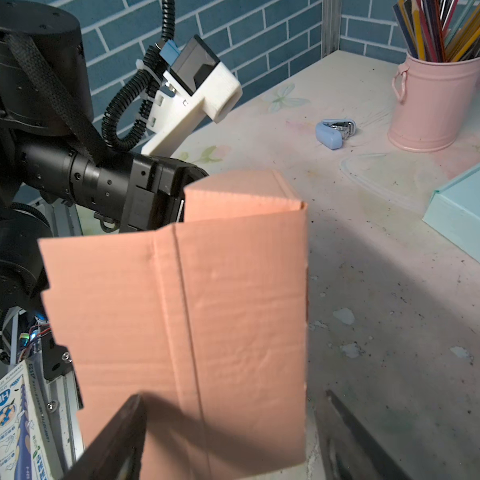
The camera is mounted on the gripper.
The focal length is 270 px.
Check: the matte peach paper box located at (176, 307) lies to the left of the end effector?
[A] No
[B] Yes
B
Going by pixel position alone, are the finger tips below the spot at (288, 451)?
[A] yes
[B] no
B
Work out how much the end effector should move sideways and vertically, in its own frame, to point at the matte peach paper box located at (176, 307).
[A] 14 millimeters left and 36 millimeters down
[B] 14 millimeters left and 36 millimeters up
B
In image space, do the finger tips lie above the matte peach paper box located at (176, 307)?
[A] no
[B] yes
A
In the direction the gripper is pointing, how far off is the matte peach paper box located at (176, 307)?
5 millimeters
